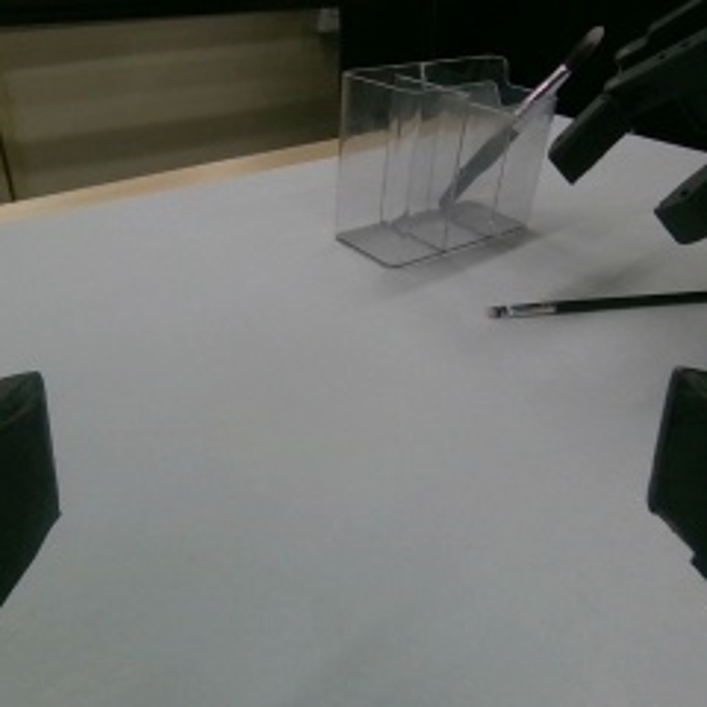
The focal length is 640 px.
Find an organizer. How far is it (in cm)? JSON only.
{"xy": [443, 128], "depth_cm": 34.2}
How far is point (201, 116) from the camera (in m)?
1.653
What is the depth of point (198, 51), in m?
1.570
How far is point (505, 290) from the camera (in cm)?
35.9
